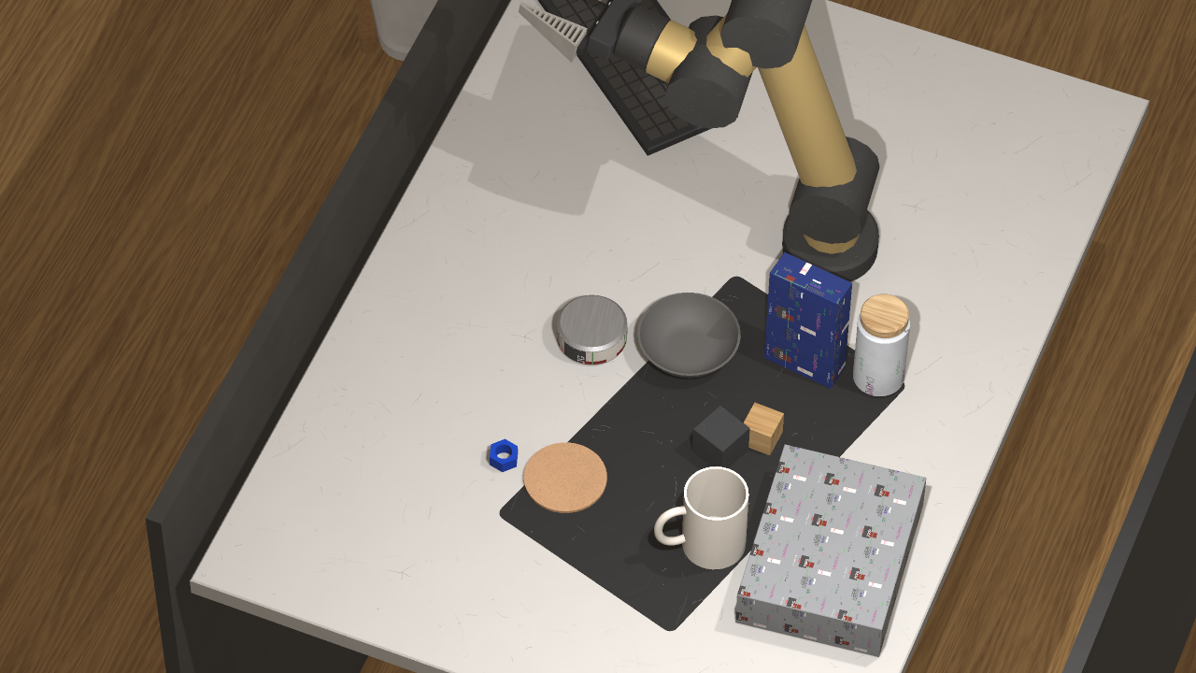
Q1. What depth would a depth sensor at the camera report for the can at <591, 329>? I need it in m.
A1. approx. 5.40 m

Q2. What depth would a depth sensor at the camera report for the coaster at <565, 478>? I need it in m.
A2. approx. 5.31 m

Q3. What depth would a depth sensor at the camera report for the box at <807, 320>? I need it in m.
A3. approx. 5.31 m

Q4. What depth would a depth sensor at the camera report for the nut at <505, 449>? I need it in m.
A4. approx. 5.33 m

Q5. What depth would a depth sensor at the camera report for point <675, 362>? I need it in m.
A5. approx. 5.41 m

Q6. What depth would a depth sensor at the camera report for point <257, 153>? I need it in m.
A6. approx. 6.74 m

